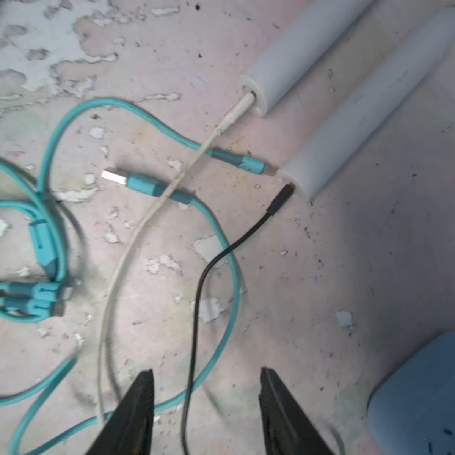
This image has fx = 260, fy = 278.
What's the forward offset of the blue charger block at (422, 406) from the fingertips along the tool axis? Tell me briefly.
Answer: Approx. 3.2 cm.
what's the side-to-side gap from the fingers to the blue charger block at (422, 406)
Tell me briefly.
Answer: Roughly 13.2 cm to the right.
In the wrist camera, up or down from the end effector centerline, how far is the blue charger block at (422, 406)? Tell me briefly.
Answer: 6.5 cm down in the tool frame.
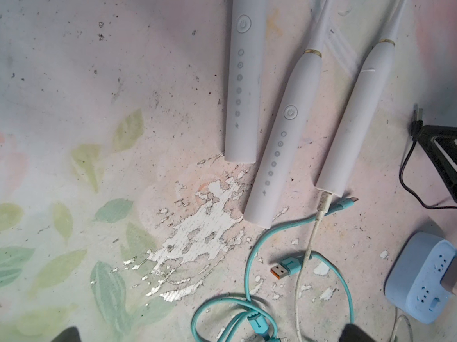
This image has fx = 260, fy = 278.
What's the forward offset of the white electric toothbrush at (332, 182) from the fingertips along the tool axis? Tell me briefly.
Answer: Approx. 15.0 cm.
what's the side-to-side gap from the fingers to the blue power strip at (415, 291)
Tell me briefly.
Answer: Roughly 24.5 cm to the right.
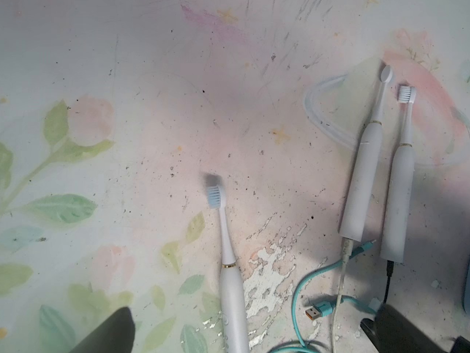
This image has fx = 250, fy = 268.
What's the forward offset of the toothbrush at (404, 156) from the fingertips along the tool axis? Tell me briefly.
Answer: Approx. 21.9 cm.
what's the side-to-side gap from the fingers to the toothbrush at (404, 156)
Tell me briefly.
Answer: Roughly 18.9 cm to the right.
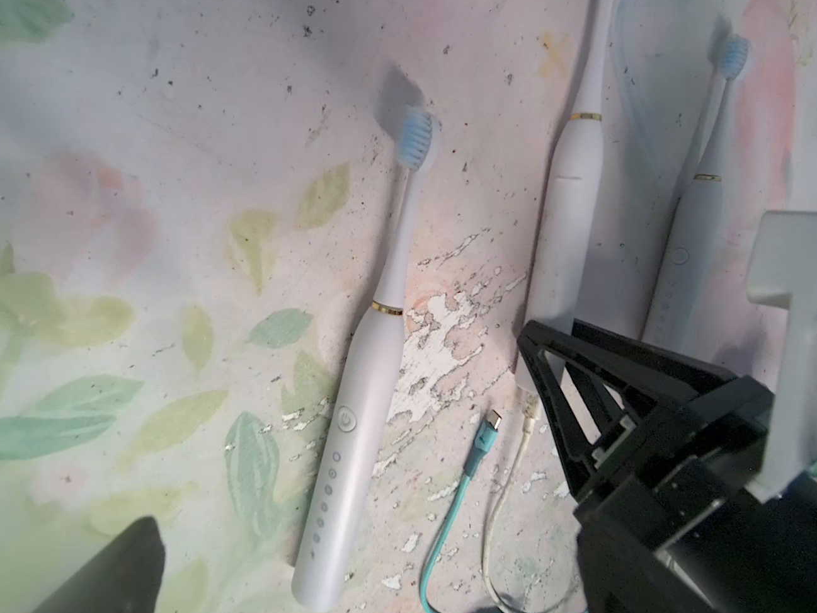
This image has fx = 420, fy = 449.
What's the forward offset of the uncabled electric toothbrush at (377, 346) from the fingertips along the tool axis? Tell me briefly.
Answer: Approx. 8.5 cm.
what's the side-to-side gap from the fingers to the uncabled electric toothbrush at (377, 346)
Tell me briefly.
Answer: Roughly 0.3 cm to the right.
